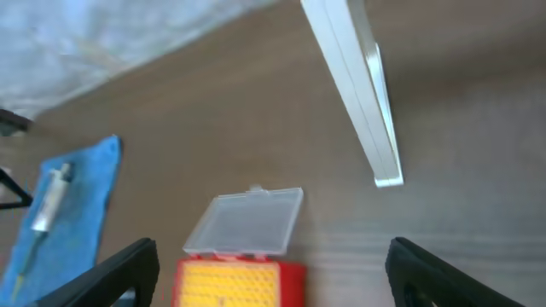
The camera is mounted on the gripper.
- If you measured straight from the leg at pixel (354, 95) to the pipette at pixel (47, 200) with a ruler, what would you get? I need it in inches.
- 25.6 in
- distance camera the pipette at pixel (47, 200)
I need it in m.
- 0.563 m
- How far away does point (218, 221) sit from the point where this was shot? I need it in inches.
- 13.2 in
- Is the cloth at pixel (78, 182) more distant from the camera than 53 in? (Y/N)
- N
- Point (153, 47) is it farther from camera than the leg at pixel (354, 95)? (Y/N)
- Y
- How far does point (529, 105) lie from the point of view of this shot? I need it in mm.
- 243 mm
